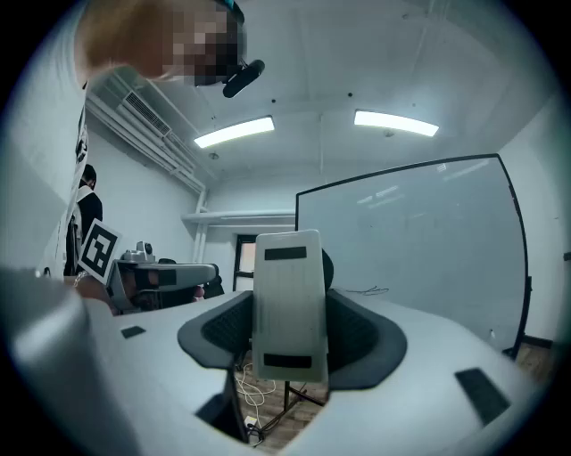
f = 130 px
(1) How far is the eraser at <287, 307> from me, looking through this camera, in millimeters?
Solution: About 80 millimeters
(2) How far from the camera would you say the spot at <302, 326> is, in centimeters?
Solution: About 7.5 centimeters
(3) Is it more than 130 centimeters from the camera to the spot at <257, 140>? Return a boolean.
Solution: True
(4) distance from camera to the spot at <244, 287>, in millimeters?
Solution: About 2585 millimeters
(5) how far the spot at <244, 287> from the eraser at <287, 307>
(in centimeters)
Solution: About 291.4 centimeters
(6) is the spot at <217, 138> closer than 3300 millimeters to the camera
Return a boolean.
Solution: True
